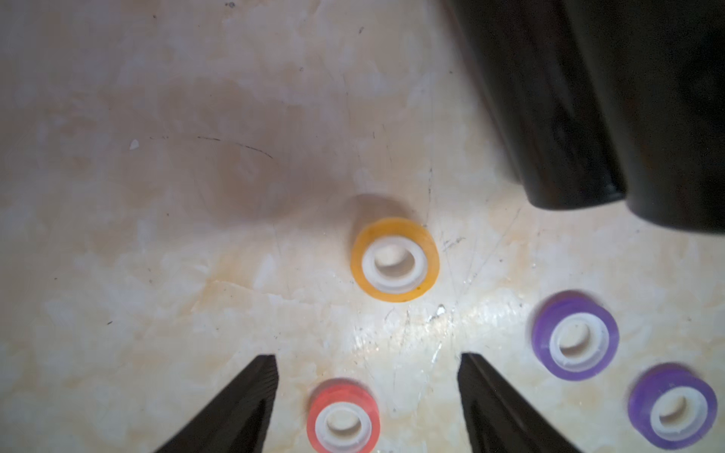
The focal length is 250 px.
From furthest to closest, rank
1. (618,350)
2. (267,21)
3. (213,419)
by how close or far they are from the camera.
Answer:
1. (618,350)
2. (267,21)
3. (213,419)

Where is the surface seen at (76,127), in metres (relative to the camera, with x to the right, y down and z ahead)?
(-0.179, -0.056, 0.158)

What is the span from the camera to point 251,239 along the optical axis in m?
0.167

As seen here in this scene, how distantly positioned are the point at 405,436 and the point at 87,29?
12.70 inches

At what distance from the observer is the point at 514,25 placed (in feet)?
0.342

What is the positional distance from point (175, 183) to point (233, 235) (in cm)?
4.8

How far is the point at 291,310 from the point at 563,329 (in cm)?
18.3

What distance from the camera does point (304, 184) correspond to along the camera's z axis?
16.2 centimetres

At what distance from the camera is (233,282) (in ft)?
0.560

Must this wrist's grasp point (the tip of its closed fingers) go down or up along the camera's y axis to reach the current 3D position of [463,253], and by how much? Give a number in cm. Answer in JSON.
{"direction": "up", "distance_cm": 3.2}

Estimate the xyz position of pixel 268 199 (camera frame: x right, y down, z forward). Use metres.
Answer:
(-0.061, -0.015, 0.163)

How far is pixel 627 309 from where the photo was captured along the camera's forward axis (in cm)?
17.3

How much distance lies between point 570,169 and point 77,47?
0.902 feet

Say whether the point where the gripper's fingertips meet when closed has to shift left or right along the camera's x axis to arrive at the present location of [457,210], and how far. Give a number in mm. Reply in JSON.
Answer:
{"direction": "right", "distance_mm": 60}

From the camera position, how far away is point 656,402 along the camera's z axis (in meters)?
0.179

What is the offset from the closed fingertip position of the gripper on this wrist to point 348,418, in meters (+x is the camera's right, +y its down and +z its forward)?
(-0.011, 0.082, 0.089)

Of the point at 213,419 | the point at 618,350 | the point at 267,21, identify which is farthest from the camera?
the point at 618,350

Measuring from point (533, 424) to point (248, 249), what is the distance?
161mm

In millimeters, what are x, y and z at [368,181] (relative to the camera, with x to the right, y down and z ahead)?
(3, -25, 162)

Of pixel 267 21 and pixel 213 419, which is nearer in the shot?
pixel 213 419

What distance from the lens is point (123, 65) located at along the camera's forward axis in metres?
0.153

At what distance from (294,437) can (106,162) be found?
0.711 ft

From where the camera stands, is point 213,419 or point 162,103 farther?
point 162,103

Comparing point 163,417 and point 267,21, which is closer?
point 267,21

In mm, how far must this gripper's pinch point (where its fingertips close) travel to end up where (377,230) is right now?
81

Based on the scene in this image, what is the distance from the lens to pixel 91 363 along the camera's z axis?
17.9 centimetres

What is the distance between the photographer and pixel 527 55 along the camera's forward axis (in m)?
0.105
